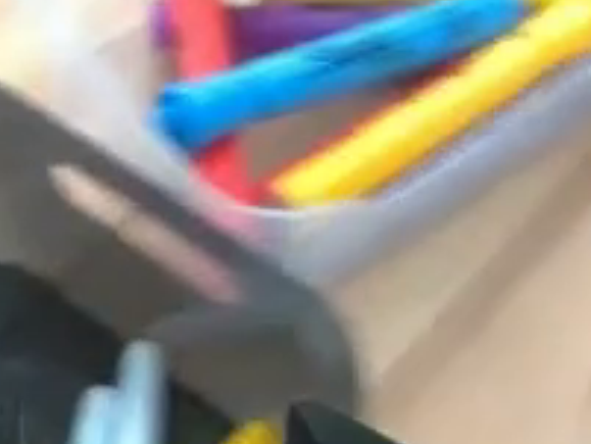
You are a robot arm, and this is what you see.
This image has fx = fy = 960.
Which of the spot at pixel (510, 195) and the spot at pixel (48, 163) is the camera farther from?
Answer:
The spot at pixel (510, 195).
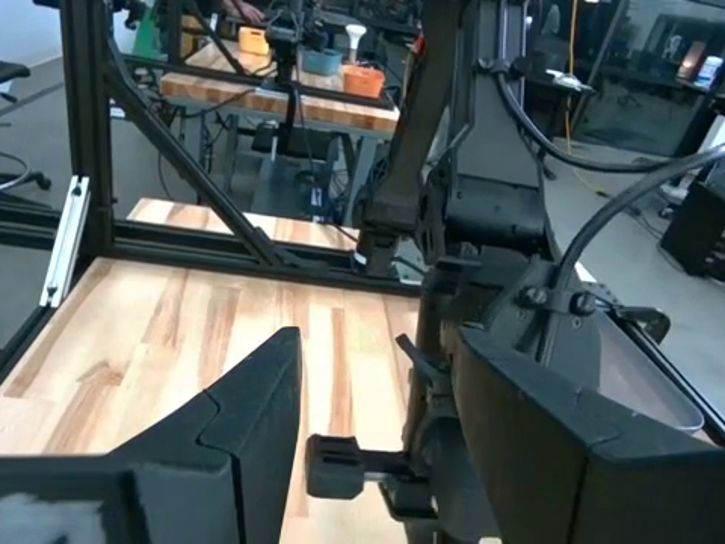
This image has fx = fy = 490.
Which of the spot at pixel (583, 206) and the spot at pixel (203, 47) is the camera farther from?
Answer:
The spot at pixel (583, 206).
